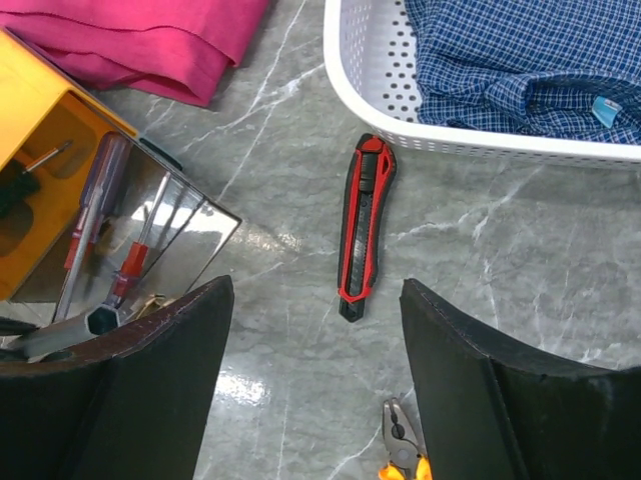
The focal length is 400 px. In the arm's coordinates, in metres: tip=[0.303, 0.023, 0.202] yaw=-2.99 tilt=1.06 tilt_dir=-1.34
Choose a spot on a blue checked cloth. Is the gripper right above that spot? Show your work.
Blue checked cloth: at (520, 60)
Going straight down, the gripper lands at: (353, 300)
Offset right in the picture ≈ 0.137 m
Offset up in the picture ≈ 0.186 m
Picture right, in the arm's axes = (cos(yaw), sin(yaw)) = (cos(-2.99), sin(-2.99)) = (-0.989, -0.151)
Picture up, in the arm's axes = (-sin(yaw), cos(yaw)) = (0.151, -0.989)
Move = offset right × picture right + offset up × picture up = 0.137 × (-0.989, -0.151) + 0.186 × (0.151, -0.989) = (-0.107, -0.205) m
Target = tip + move = (0.303, 0.023) + (-0.107, -0.205) = (0.196, -0.182) m
Distance to move = √((-0.107)² + (-0.205)²) = 0.231 m
Lined up (within 0.02 m)? 0.231 ≥ 0.02, so no
